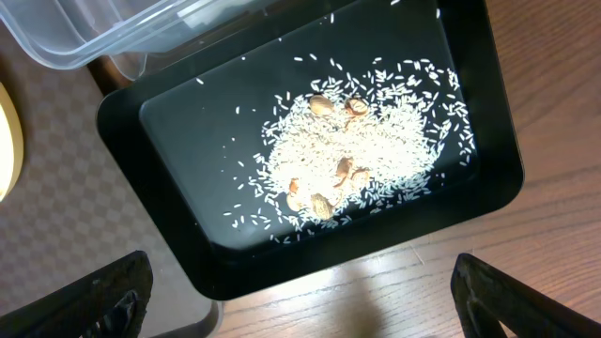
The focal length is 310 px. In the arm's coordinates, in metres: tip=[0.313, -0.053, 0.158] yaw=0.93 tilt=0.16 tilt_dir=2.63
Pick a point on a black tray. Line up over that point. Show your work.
Black tray: at (235, 263)
Going straight down, the gripper lands at: (302, 157)
Offset right in the image ≈ -0.064 m
Offset up in the image ≈ -0.106 m
Image right, in the arm's axes = (cos(yaw), sin(yaw)) = (cos(0.93), sin(0.93)) = (0.598, 0.802)
Image up, in the arm's axes = (-sin(yaw), cos(yaw)) = (-0.802, 0.598)
Move = offset right × image right + offset up × image up = -0.064 × (0.598, 0.802) + (-0.106) × (-0.802, 0.598) = (0.047, -0.115) m
New position = tip + move = (0.313, -0.053) + (0.047, -0.115) = (0.360, -0.168) m
Distance to move = √(0.047² + (-0.115)²) = 0.124 m
Lined up before the move (within 0.02 m)? 0.124 ≥ 0.02, so no
